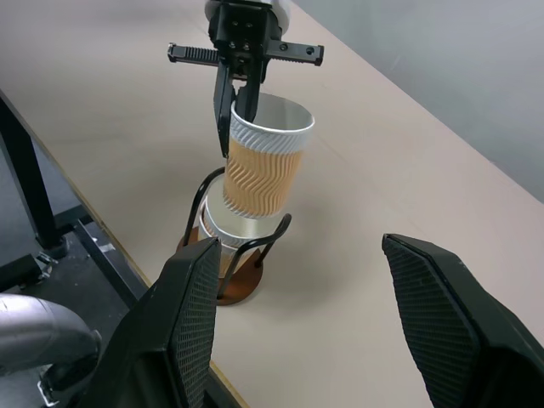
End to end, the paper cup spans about 10 cm.
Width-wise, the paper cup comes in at 6 cm.
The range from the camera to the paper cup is 25 cm.
